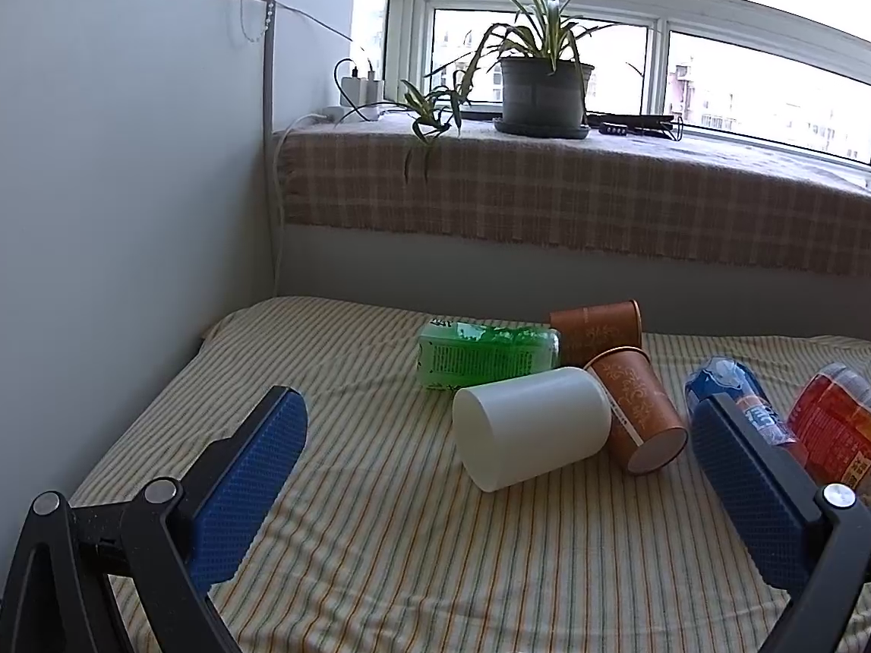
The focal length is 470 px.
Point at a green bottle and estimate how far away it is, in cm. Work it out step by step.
Position in the image: (456, 355)
Endpoints: (418, 353), (557, 353)
Size in pixels = 557 - 418 = 139 px
Physical size ≈ 11.5 cm
Depth = focal length × physical size / size in pixels = 470 × 11.5 / 139 = 38.9 cm
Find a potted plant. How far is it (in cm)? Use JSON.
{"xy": [545, 84], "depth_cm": 63.7}
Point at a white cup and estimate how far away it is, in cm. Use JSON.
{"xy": [515, 430], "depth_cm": 27.4}
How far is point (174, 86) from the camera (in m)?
0.391
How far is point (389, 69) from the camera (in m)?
1.211
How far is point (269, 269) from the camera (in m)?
0.646
